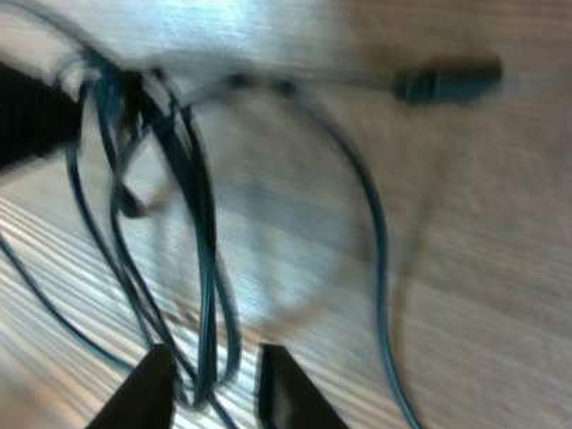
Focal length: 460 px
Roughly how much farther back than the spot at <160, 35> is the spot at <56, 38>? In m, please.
0.028 m.
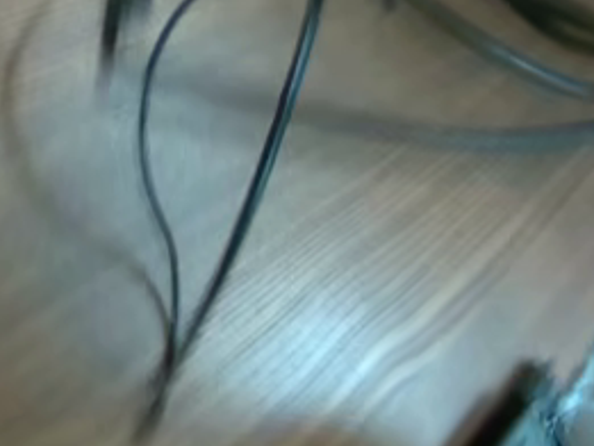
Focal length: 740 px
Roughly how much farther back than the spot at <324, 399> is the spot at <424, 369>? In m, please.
0.076 m.
